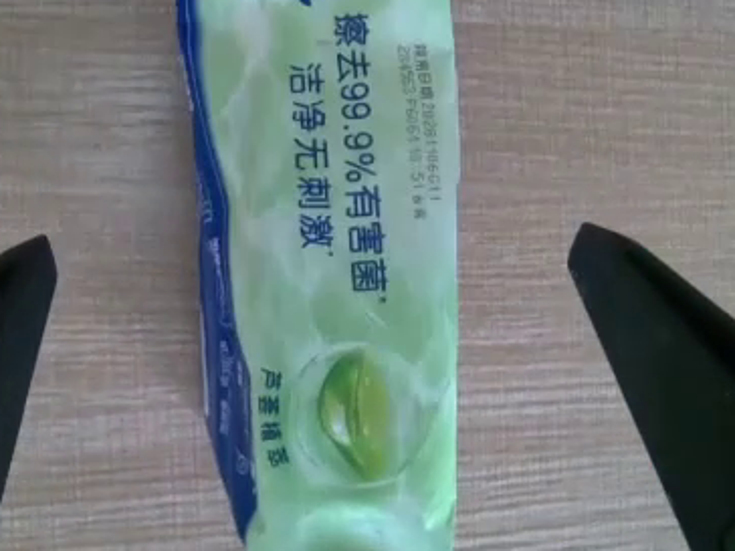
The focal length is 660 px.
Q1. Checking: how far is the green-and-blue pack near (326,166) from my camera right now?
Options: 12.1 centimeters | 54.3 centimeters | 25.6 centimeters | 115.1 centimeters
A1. 12.1 centimeters

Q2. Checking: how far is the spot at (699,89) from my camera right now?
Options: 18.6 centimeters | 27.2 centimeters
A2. 27.2 centimeters

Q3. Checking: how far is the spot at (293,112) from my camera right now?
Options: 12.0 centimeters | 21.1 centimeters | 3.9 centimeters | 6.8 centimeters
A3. 12.0 centimeters

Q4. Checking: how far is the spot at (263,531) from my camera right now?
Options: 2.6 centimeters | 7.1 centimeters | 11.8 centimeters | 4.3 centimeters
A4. 11.8 centimeters

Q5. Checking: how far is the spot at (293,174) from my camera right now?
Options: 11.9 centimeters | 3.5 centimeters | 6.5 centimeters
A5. 11.9 centimeters

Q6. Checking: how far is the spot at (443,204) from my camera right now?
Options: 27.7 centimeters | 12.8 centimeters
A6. 12.8 centimeters

